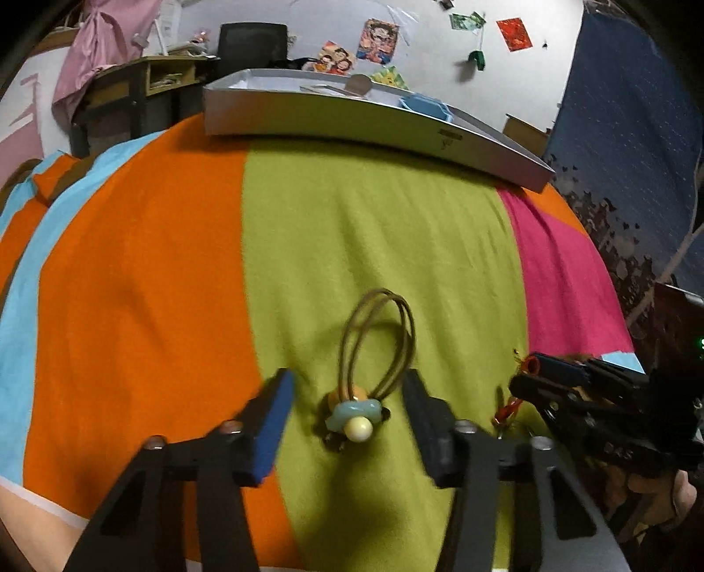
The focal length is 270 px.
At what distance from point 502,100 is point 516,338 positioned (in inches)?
101.73

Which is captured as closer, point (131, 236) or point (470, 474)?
point (470, 474)

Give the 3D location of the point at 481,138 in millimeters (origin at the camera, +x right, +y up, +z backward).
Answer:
(111, 139, -173)

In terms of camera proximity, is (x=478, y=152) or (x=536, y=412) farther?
(x=478, y=152)

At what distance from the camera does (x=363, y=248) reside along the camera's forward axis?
0.15m

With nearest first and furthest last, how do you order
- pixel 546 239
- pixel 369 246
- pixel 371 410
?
pixel 371 410, pixel 369 246, pixel 546 239

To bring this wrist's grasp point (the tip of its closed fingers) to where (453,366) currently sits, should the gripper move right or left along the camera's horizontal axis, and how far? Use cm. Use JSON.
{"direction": "right", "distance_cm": 6.5}

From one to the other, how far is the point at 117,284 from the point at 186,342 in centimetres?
5.5

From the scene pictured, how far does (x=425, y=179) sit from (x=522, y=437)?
8.13 inches

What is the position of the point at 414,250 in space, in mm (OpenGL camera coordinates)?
(42, 35, -164)

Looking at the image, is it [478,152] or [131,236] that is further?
[478,152]

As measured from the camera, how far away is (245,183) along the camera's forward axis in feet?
0.47

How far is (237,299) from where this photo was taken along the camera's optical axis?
0.12 m

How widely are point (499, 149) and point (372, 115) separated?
121 mm

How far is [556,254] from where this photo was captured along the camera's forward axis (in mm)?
210

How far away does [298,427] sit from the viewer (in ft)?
0.37

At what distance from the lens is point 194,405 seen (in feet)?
0.32

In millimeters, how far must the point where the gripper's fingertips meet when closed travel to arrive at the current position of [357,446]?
35

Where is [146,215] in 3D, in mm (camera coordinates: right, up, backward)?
(-119, 53, -121)

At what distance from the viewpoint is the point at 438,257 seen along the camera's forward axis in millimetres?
168

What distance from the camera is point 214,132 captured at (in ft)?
0.46

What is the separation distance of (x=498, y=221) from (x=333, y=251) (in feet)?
0.49

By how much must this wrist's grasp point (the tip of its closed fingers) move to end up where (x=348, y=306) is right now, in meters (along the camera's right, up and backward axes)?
(0.001, 0.034, -0.012)

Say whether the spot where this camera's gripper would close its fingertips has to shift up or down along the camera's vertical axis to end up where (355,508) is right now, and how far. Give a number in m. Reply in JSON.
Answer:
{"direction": "down", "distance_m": 0.061}

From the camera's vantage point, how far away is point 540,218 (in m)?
0.22

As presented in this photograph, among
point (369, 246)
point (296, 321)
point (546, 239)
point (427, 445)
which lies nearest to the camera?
point (427, 445)
